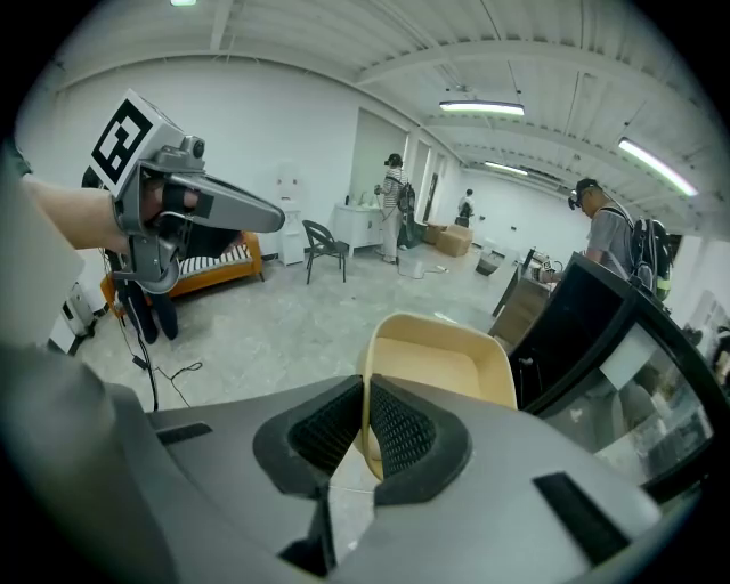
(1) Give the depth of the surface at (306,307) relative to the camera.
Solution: 161 centimeters
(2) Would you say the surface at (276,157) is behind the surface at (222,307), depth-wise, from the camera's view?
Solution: yes
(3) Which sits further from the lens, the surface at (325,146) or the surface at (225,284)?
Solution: the surface at (325,146)
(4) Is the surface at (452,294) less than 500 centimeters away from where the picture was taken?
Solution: yes
